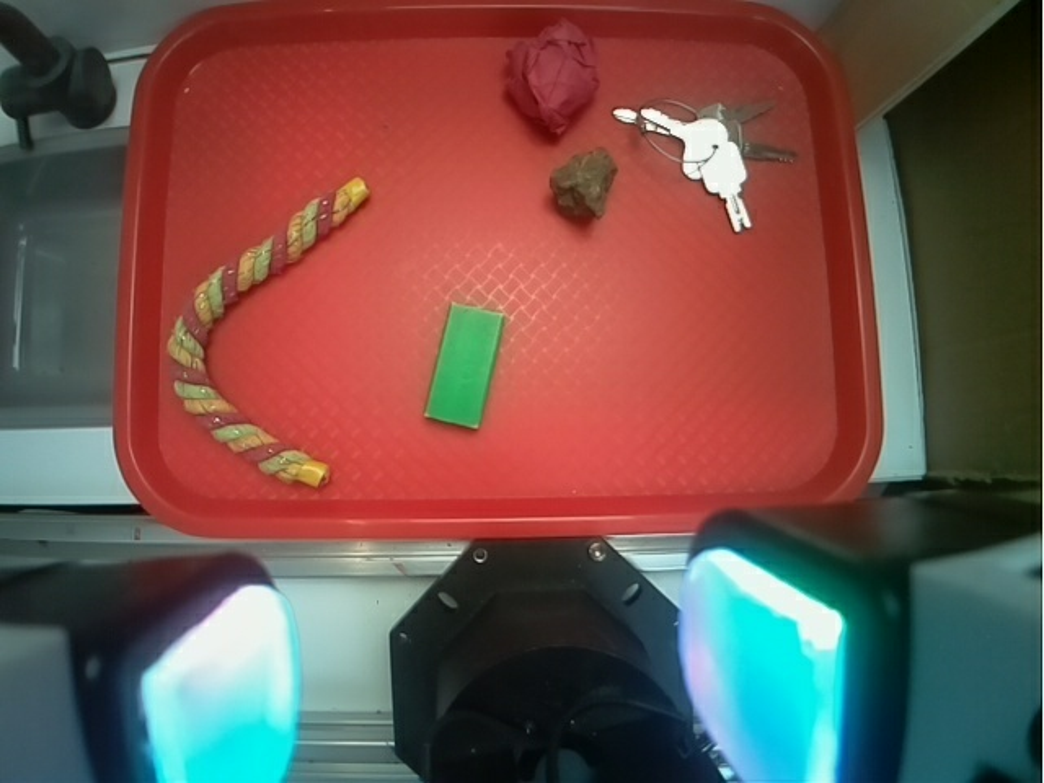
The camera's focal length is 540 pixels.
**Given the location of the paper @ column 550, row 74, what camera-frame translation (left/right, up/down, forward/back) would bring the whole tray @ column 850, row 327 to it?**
Left: 0.167 m; up: 0.127 m; back: 0.017 m.

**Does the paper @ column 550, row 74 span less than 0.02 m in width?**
No.

